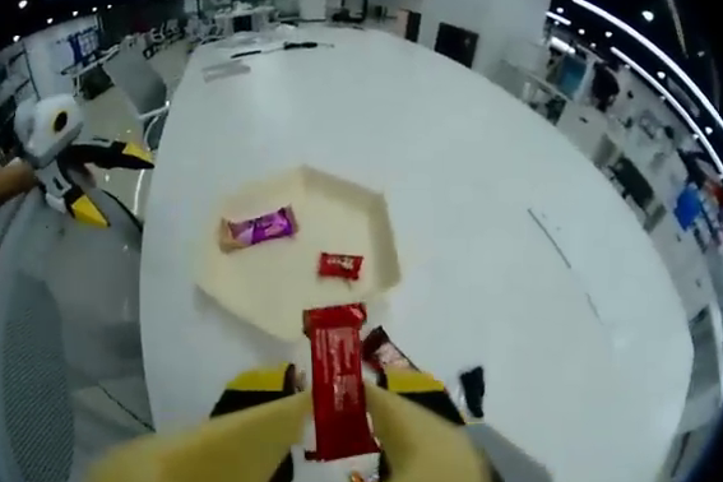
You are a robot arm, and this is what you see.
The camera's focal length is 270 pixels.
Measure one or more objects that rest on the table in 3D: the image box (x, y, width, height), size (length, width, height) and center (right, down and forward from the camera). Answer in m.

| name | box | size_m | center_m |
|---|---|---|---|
| dark red snack packet | [318, 252, 45, 29] | [0.042, 0.021, 0.020] | [-0.022, 0.029, 0.271] |

